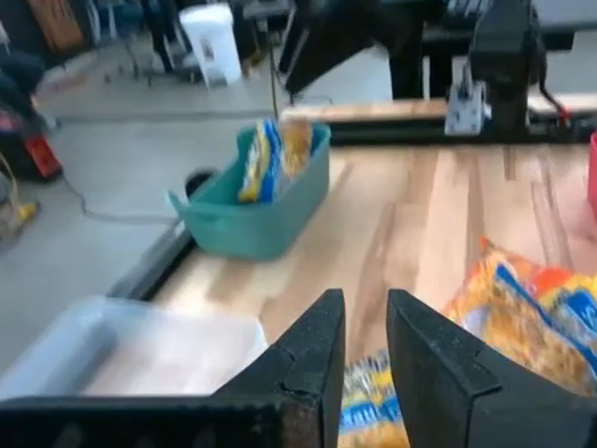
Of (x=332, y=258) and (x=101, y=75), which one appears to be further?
(x=101, y=75)

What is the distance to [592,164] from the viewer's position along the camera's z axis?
44.0 cm

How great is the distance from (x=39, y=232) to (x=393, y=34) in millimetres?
2660

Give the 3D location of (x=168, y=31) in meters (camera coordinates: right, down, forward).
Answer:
(-1.252, -1.864, 4.283)

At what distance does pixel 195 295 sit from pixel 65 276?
1.89m

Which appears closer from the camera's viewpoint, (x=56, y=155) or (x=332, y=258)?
(x=332, y=258)

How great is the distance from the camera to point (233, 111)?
3512mm

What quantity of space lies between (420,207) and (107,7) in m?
5.56

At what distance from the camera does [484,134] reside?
1.970 feet

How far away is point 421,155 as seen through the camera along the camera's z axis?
0.62m

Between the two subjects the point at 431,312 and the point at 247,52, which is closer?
the point at 431,312

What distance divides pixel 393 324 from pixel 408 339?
0.01 metres

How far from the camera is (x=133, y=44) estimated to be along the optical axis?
5.65 metres

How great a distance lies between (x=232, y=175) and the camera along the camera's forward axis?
0.60 meters

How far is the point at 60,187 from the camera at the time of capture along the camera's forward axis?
2.94 m

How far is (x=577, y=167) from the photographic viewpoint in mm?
520

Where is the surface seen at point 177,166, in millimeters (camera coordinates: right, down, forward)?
(-782, -377, 2879)
